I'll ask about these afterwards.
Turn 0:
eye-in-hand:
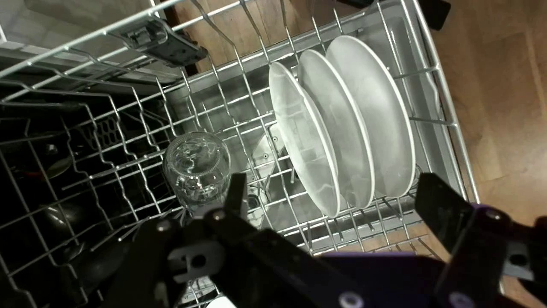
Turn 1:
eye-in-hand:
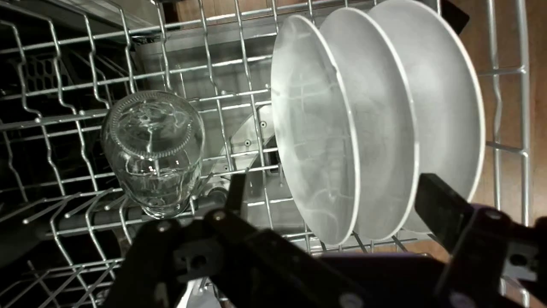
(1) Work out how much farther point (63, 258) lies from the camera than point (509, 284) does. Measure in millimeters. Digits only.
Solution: 121
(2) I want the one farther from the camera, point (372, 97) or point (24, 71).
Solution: point (24, 71)
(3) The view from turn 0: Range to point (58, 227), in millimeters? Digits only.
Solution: 463
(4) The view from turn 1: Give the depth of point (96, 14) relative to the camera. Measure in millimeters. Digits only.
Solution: 558
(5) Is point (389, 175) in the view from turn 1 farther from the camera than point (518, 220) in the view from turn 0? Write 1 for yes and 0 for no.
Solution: 0
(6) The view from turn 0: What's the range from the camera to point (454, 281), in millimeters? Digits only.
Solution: 74
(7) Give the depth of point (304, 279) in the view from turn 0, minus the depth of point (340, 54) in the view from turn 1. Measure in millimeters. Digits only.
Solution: -167
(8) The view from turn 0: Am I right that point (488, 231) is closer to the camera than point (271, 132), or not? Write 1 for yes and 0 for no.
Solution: 1
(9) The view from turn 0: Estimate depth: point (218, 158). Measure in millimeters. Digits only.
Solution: 354
